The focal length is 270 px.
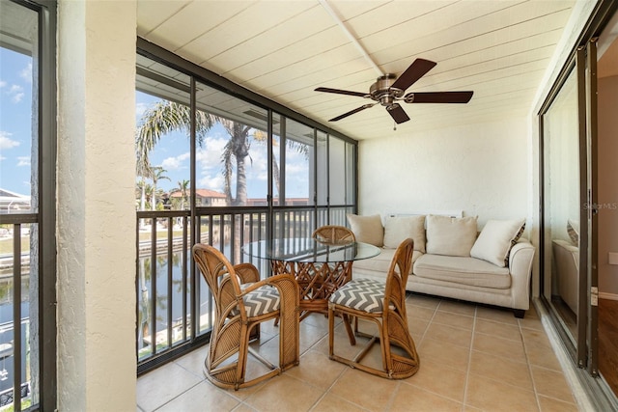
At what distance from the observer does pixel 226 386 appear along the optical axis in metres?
1.59

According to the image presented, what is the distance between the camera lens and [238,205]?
8.68 ft

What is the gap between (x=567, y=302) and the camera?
2.07 metres

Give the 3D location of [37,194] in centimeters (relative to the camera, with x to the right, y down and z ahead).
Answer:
(-131, -6, 129)

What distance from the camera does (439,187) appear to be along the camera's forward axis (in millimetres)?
4016

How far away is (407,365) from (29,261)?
225 centimetres

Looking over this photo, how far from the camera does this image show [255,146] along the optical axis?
2.85m

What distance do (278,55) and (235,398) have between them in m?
2.32

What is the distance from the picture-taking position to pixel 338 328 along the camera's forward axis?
2.39 metres

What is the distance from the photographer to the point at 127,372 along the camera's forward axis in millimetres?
1173

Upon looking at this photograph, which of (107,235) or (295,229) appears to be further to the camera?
(295,229)

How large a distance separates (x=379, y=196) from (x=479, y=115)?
1800 mm

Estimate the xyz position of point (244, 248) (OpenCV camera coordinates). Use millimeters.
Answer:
(-539, 357, 2232)

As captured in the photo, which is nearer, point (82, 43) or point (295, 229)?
point (82, 43)

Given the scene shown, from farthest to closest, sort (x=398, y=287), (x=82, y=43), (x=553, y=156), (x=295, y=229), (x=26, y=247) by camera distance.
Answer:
(x=295, y=229) > (x=553, y=156) > (x=398, y=287) > (x=26, y=247) > (x=82, y=43)

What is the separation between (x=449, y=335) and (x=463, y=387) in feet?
2.26

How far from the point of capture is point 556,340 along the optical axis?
203 cm

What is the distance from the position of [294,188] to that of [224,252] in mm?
1242

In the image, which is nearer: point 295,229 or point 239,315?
point 239,315

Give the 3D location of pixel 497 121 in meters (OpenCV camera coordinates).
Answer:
(2.55, -1.15, 3.59)

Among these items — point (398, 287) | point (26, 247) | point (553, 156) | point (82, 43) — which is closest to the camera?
point (82, 43)

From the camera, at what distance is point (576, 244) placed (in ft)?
5.65

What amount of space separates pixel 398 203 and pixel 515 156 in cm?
163
